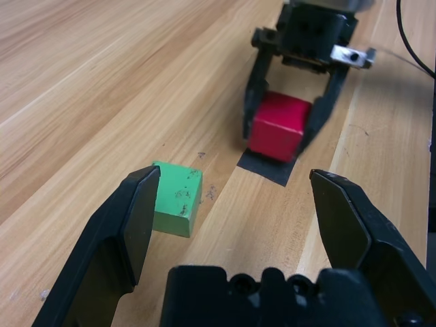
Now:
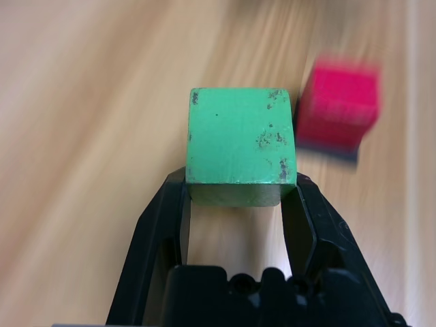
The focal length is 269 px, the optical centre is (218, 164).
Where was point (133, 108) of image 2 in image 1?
[137, 122]
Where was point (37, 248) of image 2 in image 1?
[46, 199]
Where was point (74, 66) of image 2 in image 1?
[103, 87]
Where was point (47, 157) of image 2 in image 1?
[68, 143]
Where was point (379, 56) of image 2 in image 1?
hidden
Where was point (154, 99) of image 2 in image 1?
[152, 119]
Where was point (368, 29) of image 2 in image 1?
hidden
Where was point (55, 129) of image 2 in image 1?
[79, 125]
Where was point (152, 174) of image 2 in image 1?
[137, 167]
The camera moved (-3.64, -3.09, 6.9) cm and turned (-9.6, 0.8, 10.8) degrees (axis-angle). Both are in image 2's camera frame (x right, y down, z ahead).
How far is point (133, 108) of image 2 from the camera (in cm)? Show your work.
In image 1: (137, 122)
Lens distortion: small
Without the rotation = (137, 122) rotated by (9.6, -0.8, -10.8) degrees = (119, 91)
Shift in y = 91 − 108 = -17 px
Pixels from centre = 91 − 164 = -73 px
Depth = (focal length × move down − pixels from centre × move ahead) ÷ shift = (269 × (-3.09) − (-73) × 6.9) ÷ (-17) = (-831.21 − (-503.7)) ÷ (-17) = -327.51 ÷ (-17) = 19.3 cm
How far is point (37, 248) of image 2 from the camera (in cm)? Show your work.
In image 1: (46, 199)
Lens distortion: small
Without the rotation = (46, 199) rotated by (9.6, -0.8, -10.8) degrees = (49, 186)
Shift in y = 186 − 248 = -62 px
Pixels from centre = 186 − 164 = 22 px
Depth = (focal length × move down − pixels from centre × move ahead) ÷ shift = (269 × (-3.09) − 22 × 6.9) ÷ (-62) = (-831.21 − 151.8) ÷ (-62) = -983.01 ÷ (-62) = 15.9 cm
